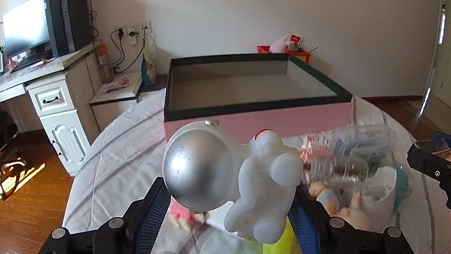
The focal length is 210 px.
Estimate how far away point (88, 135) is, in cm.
100.8
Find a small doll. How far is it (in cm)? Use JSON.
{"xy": [329, 195], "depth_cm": 16.5}
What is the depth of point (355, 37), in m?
1.507
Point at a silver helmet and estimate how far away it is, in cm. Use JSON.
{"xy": [229, 174], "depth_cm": 8.9}
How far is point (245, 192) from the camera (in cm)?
8.0
